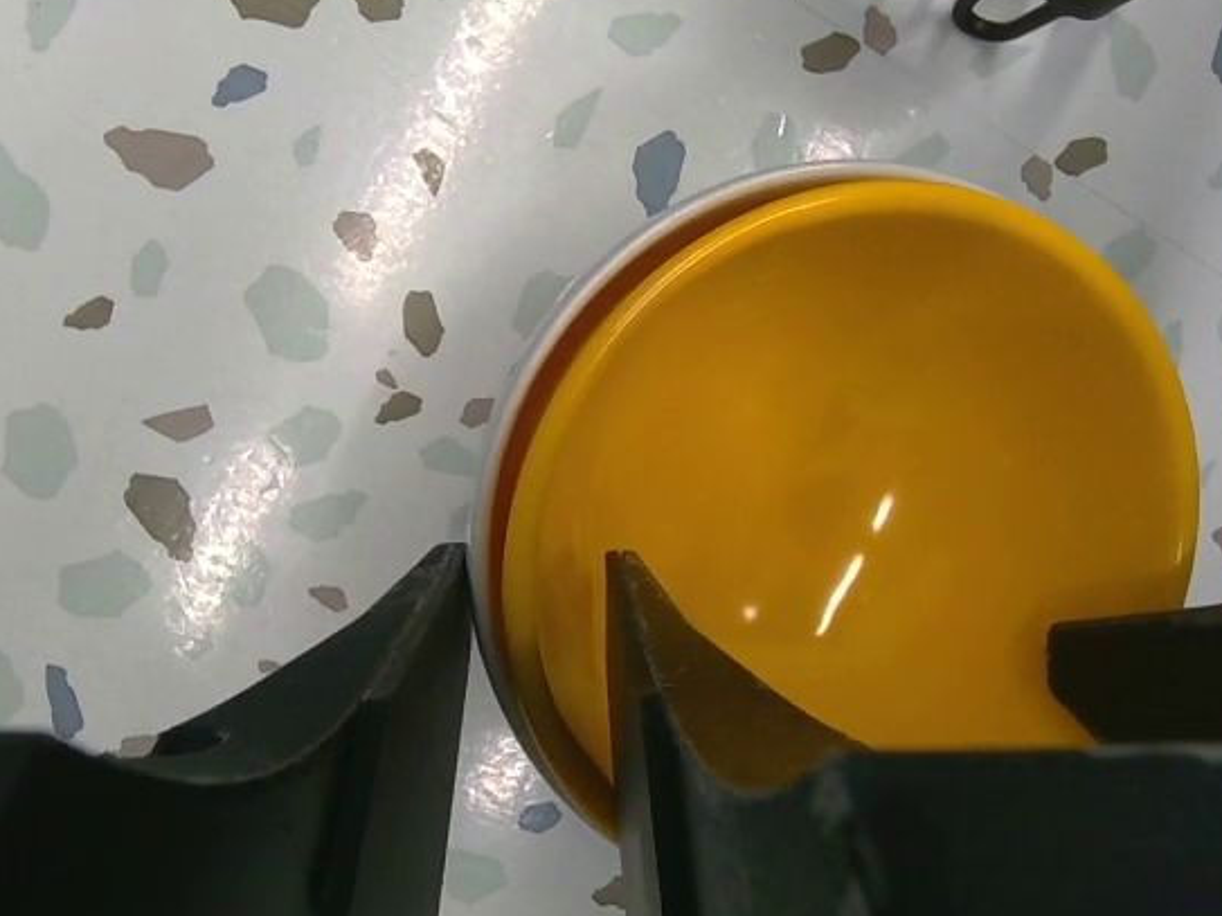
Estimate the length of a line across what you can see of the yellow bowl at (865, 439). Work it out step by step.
Physical span ~ 11.5 cm
Opposite edges: (470, 550), (1187, 404)
Apparent span = sqrt((1187 - 470)**2 + (550 - 404)**2) = 732 px
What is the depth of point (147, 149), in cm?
17.8
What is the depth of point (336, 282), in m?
0.185
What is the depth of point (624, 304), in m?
0.119
